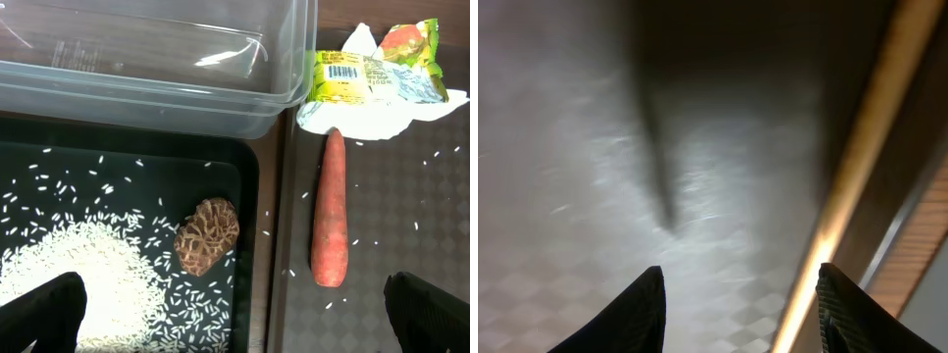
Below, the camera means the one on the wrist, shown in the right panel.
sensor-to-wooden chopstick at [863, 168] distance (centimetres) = 10.2
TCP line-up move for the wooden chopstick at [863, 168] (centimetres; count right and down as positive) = (3.9, -3.1)
